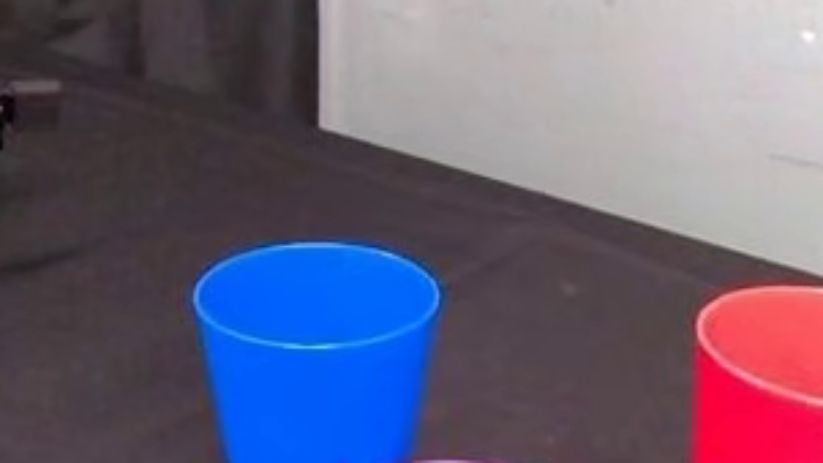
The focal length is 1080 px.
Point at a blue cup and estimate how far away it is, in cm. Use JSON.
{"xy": [325, 314], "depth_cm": 31.5}
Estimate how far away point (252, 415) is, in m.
0.270
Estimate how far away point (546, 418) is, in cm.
38.1
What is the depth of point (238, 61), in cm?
99.3
